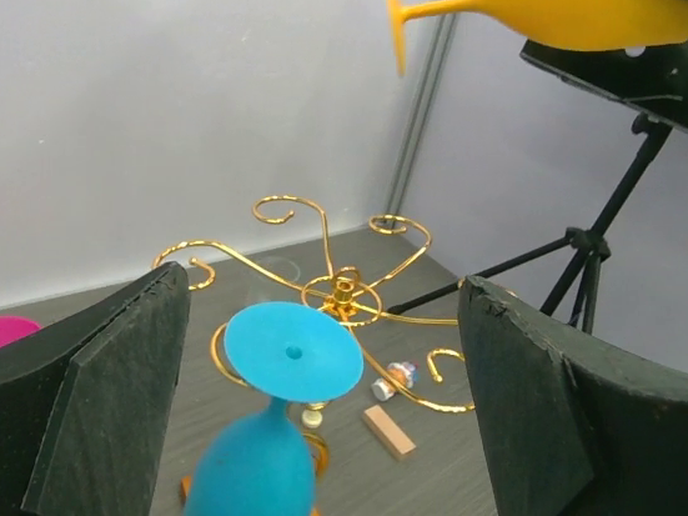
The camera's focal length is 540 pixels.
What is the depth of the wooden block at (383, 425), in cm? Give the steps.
True size ≈ 7.4 cm
Edges: (368, 408), (407, 454)
Size in pixels = √((407 - 368)² + (454 - 408)²) = 60 px
Depth = focal length · true size / size in pixels = 540 · 7.4 / 60 = 66.6 cm
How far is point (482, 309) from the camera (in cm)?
12.3
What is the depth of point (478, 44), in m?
1.00
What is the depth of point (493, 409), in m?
0.12
